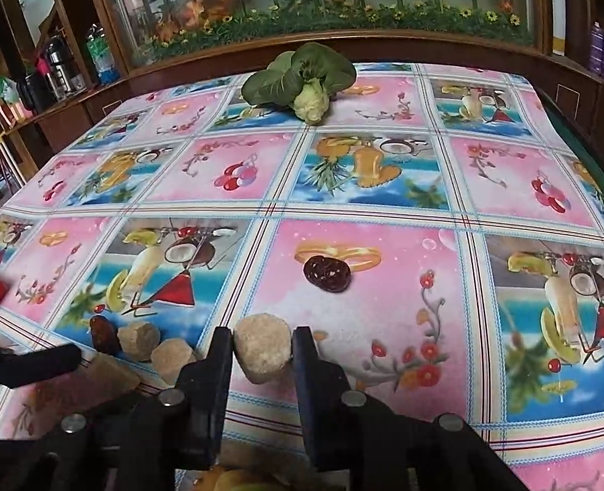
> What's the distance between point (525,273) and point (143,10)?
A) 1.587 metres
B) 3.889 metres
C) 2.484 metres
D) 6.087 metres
A)
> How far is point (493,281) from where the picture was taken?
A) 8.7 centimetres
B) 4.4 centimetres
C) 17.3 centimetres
C)
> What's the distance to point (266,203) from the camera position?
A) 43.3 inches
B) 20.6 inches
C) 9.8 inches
C)
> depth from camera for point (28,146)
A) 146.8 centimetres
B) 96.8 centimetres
A)
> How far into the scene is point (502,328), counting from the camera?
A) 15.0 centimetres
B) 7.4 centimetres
A)
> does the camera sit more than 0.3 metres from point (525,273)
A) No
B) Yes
A)
